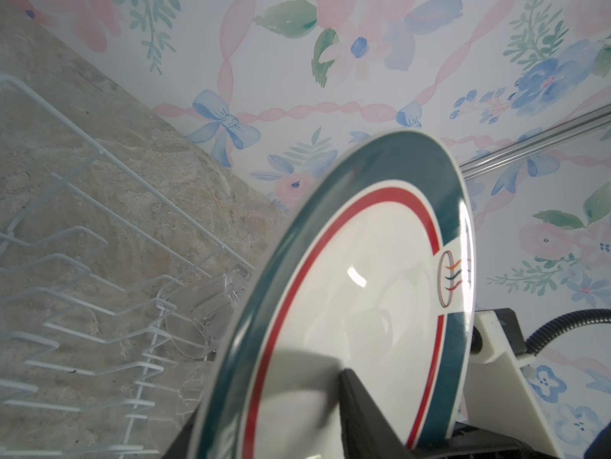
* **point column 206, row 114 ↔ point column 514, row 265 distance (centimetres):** 77.3
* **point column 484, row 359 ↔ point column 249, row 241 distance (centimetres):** 44.6
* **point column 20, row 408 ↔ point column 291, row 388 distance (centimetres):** 25.3
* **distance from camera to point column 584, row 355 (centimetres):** 55.9
